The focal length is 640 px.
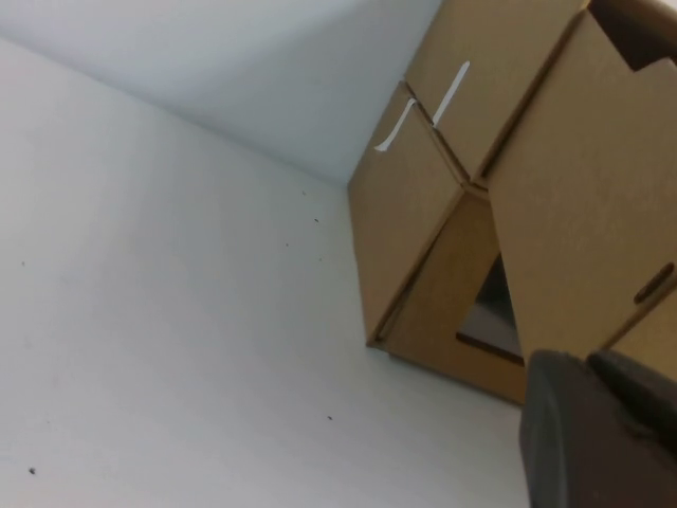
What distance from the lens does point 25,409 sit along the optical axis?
0.303 metres

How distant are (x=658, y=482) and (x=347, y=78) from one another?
2.324 ft

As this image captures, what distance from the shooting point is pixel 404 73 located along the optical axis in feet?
2.418

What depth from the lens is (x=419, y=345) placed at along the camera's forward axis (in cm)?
47.2

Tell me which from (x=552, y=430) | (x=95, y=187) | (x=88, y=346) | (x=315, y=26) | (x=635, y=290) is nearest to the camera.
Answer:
(x=552, y=430)

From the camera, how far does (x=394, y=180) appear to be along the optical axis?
23.36 inches

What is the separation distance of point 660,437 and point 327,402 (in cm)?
32.6

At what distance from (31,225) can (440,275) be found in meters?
0.278

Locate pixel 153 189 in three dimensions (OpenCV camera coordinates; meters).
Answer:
(-0.161, -0.061, 0.556)

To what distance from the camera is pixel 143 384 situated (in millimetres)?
349

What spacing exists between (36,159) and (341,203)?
1.060 ft

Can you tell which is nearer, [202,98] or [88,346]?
[88,346]

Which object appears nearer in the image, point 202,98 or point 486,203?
point 486,203

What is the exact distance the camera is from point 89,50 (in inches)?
28.67

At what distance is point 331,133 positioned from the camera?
77.1cm

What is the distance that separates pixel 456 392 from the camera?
0.478 m

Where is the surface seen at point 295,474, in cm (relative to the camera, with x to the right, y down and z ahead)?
(-2.4, 11.2, 33.9)

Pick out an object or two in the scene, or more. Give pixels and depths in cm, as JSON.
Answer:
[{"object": "outer sleeve", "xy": [497, 64], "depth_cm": 46.5}]
